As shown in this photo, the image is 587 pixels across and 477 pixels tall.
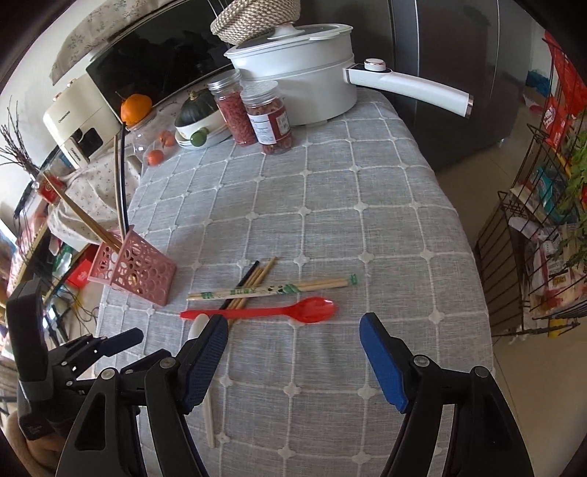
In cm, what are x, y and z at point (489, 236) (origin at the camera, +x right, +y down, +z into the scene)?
(46.6, -5.3, 39.3)

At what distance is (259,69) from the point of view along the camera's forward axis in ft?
0.84

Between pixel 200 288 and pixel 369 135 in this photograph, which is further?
pixel 369 135

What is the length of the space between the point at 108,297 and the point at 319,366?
1.250 feet

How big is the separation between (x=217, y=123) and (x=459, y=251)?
0.44 meters

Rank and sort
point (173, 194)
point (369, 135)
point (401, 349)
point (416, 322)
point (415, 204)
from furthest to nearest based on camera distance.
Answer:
point (173, 194) > point (369, 135) > point (415, 204) > point (416, 322) > point (401, 349)

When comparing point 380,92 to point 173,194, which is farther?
point 380,92

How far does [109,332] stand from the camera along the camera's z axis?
271mm

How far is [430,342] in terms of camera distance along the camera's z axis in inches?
7.04

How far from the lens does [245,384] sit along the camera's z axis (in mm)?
203

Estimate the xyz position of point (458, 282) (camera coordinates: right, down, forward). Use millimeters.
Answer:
(174, 26, 195)

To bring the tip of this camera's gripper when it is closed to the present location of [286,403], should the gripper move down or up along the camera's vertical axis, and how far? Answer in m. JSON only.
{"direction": "down", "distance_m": 0.104}

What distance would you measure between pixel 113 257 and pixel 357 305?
31.8 centimetres

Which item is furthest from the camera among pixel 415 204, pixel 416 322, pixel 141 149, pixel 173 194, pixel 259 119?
pixel 141 149

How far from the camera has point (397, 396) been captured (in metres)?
0.06

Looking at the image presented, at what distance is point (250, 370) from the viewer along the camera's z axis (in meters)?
0.21

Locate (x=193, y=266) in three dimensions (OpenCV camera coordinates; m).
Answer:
(-0.139, 0.012, 0.286)

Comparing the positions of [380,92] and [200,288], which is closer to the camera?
[200,288]

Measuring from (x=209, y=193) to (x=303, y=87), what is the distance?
23.1 cm

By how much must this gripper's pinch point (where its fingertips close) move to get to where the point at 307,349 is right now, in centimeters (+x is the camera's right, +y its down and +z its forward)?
(1.1, 5.3, 7.9)

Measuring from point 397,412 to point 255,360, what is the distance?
0.15 metres

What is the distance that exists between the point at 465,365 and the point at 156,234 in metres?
0.46

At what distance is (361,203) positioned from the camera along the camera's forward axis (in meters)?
0.27

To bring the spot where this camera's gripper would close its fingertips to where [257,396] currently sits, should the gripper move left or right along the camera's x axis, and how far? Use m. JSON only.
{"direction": "left", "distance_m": 0.039}

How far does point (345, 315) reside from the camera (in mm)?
215

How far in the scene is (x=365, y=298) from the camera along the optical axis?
0.22 meters

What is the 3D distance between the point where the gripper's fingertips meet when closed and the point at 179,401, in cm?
8.4
